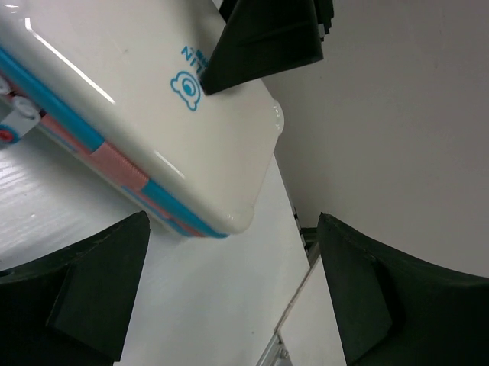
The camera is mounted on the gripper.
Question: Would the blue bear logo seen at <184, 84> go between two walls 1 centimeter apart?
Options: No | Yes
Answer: No

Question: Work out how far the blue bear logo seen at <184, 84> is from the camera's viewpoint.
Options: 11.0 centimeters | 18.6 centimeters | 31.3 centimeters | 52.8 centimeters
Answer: 18.6 centimeters

